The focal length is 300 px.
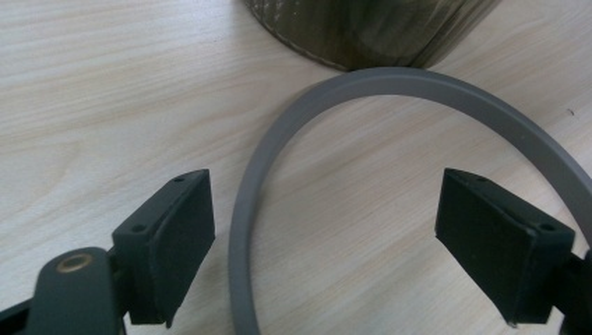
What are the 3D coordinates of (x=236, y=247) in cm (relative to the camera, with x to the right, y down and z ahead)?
(-2.4, 3.2, 12.0)

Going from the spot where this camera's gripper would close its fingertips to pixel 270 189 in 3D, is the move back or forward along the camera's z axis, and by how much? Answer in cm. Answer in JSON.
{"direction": "forward", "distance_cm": 3.1}

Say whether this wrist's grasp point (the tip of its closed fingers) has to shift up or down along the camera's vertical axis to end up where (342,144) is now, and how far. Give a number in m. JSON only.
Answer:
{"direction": "up", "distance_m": 0.020}

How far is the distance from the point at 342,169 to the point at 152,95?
0.10 metres

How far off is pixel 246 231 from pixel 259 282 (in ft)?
0.07

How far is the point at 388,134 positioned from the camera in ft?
0.57

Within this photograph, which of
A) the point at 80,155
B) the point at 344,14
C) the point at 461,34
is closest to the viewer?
the point at 80,155

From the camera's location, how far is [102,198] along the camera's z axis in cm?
12.6

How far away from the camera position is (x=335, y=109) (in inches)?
6.83

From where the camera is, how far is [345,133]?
168 mm

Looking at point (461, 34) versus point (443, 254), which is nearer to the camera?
point (443, 254)

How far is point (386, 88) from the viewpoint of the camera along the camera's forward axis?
7.17 inches

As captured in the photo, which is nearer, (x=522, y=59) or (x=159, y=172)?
(x=159, y=172)

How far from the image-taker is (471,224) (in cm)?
8.4

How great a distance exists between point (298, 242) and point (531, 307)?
0.09 meters

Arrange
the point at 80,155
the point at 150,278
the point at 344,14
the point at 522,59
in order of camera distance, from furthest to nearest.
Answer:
the point at 522,59 > the point at 344,14 > the point at 80,155 > the point at 150,278

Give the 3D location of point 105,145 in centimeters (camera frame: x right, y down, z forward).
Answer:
(-8.6, -1.0, 13.5)

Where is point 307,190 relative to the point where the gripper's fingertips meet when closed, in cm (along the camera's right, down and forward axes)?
(-0.4, 0.4, 3.5)

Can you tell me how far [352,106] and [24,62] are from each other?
166 mm

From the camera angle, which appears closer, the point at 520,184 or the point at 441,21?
the point at 441,21

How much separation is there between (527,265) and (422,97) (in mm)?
146

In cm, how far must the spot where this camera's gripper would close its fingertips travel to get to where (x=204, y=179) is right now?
4.4

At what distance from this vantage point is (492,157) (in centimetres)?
18.6

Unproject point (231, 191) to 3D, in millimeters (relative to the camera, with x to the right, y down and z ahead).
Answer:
(-30, 11, 140)

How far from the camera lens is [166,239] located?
69 millimetres

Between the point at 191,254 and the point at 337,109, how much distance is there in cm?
11.9

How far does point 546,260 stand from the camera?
6.5 centimetres
